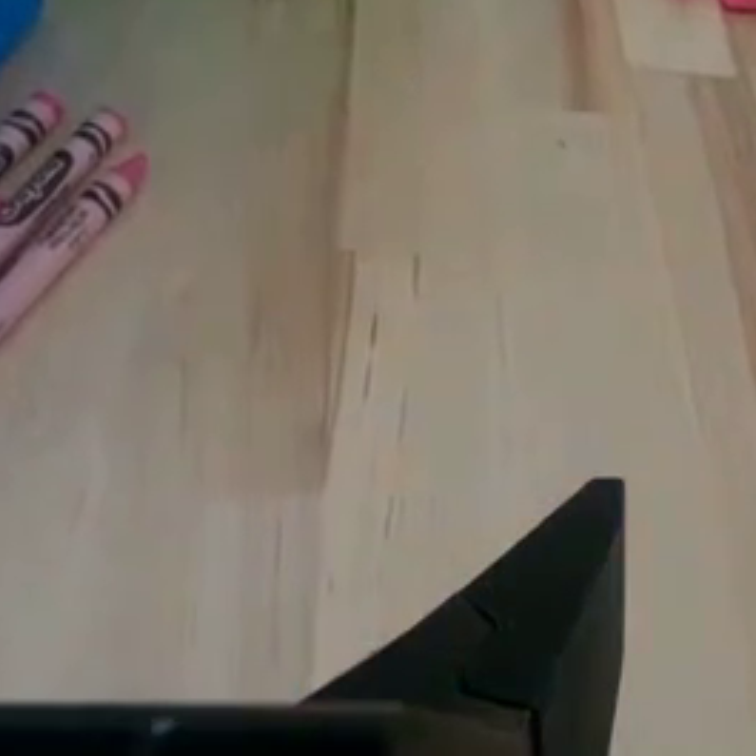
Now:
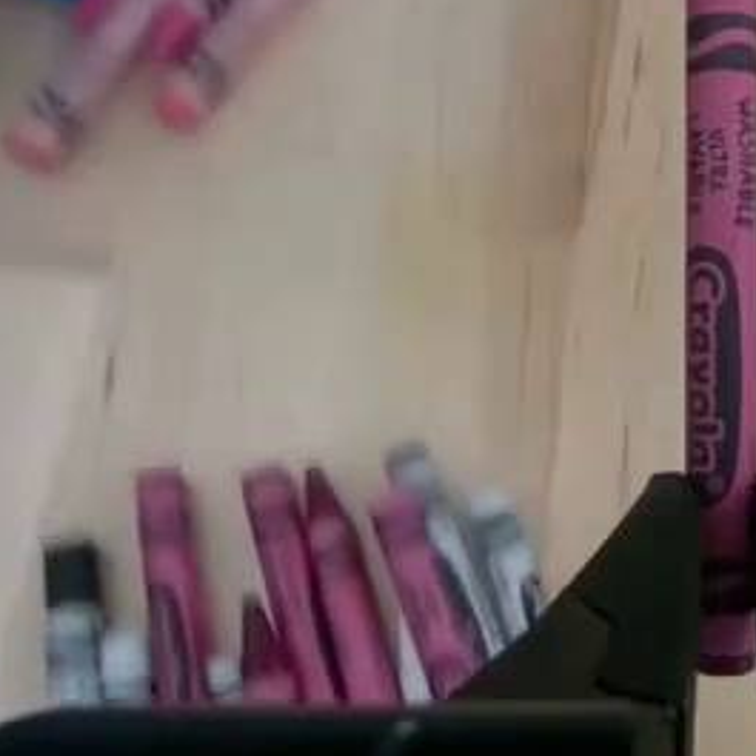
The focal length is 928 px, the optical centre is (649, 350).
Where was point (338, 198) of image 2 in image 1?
[75, 481]
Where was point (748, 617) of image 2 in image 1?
on the gripper
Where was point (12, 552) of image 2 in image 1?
out of view
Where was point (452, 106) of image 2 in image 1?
[194, 383]
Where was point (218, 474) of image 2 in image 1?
out of view
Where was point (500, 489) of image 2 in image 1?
hidden
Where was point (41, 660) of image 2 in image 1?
out of view
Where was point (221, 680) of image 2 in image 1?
out of view
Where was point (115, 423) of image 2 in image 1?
out of view
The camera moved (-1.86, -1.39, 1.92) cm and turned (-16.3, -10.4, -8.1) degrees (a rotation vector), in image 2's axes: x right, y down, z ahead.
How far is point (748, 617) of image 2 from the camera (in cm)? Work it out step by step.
Same point in image 1: it moves with the camera, so can't triangulate
Depth ≈ 10.2 cm
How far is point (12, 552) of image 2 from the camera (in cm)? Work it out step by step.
Same point in image 1: out of view, so can't triangulate
Depth ≈ 16.5 cm
